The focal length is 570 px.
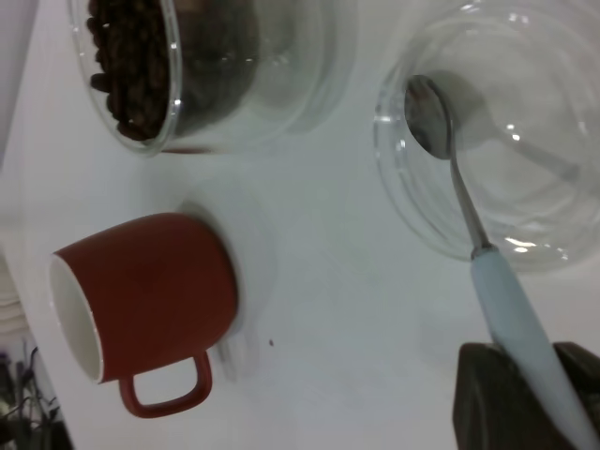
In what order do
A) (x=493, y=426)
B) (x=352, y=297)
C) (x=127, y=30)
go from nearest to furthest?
(x=493, y=426)
(x=127, y=30)
(x=352, y=297)

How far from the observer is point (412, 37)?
0.672 feet

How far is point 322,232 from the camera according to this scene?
273 mm

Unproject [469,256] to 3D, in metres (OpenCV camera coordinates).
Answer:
(0.064, 0.009, 0.210)

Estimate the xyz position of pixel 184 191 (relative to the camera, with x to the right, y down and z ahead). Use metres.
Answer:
(-0.073, -0.026, 0.373)

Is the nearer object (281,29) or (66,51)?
(281,29)

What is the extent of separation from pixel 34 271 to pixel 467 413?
759 mm

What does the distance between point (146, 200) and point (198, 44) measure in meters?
0.24

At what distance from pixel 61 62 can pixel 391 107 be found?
0.37 meters

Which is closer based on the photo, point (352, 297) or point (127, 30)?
point (127, 30)

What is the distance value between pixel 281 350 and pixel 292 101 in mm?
145

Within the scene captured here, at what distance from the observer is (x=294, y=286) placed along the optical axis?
11.91 inches

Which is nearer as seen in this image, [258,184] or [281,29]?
[281,29]

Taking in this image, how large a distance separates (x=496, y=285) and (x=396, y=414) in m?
0.16

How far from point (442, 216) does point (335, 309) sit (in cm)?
8.7

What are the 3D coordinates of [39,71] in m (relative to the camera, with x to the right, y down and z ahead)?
(-0.238, -0.148, 0.536)

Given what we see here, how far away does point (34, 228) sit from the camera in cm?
70.6

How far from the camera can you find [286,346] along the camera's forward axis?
0.33m

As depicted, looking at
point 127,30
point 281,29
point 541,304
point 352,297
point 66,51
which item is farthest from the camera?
point 66,51

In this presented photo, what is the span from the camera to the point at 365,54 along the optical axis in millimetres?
224

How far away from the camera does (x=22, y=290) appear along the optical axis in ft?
2.82

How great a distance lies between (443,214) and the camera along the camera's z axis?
214mm

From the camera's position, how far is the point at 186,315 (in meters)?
0.33
